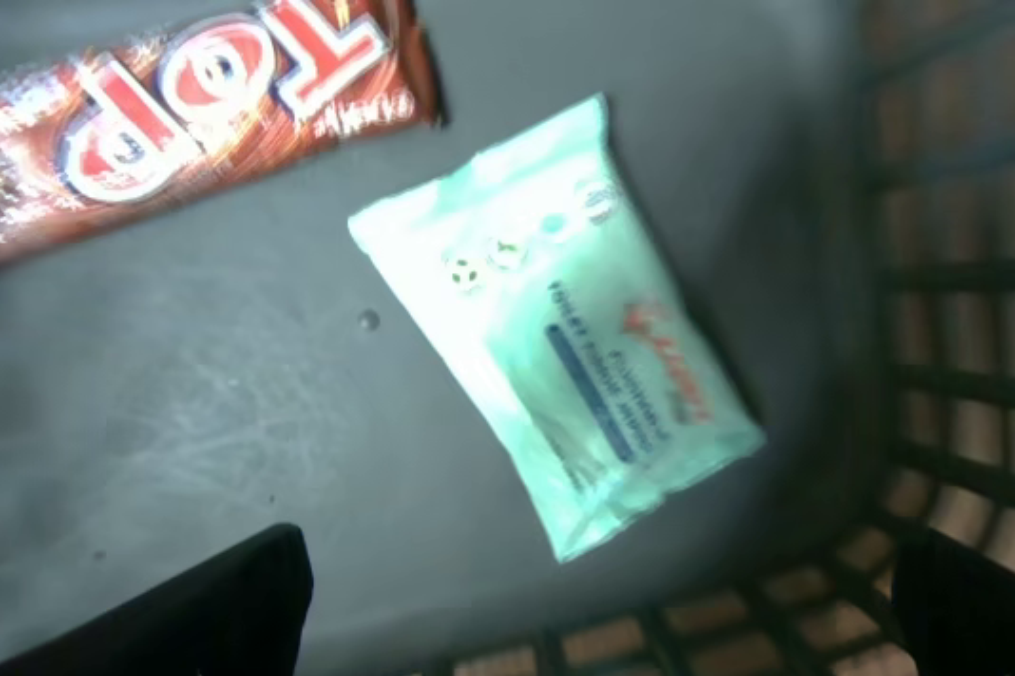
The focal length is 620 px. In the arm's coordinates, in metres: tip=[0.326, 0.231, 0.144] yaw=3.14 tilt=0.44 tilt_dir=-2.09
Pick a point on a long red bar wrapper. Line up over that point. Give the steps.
Long red bar wrapper: pixel (172, 114)
Going straight down, the gripper lands at: (519, 426)
Offset right in the picture ≈ -0.094 m
Offset up in the picture ≈ 0.090 m
Picture right, in the arm's axes = (cos(yaw), sin(yaw)) = (cos(3.14), sin(3.14)) = (-1.000, 0.002)
Picture up, in the arm's axes = (-sin(yaw), cos(yaw)) = (-0.002, -1.000)
Move = offset right * picture right + offset up * picture up = -0.094 * (-1.000, 0.002) + 0.090 * (-0.002, -1.000) = (0.094, -0.090) m
Target = tip + move = (0.326, 0.231) + (0.094, -0.090) = (0.420, 0.141) m
Length of the move = sqrt(0.094^2 + (-0.090)^2) = 0.130 m
Already lined up (within 0.02 m)? 0.130 >= 0.02, so no
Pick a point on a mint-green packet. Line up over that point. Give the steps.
Mint-green packet: pixel (510, 249)
Going straight down, the gripper lands at: (519, 426)
Offset right in the picture ≈ -0.003 m
Offset up in the picture ≈ 0.055 m
Picture right, in the arm's axes = (cos(yaw), sin(yaw)) = (cos(3.14), sin(3.14)) = (-1.000, 0.002)
Picture up, in the arm's axes = (-sin(yaw), cos(yaw)) = (-0.002, -1.000)
Move = offset right * picture right + offset up * picture up = -0.003 * (-1.000, 0.002) + 0.055 * (-0.002, -1.000) = (0.003, -0.055) m
Target = tip + move = (0.326, 0.231) + (0.003, -0.055) = (0.329, 0.176) m
Length of the move = sqrt(0.003^2 + (-0.055)^2) = 0.055 m
Already lined up (within 0.02 m)? 0.055 >= 0.02, so no
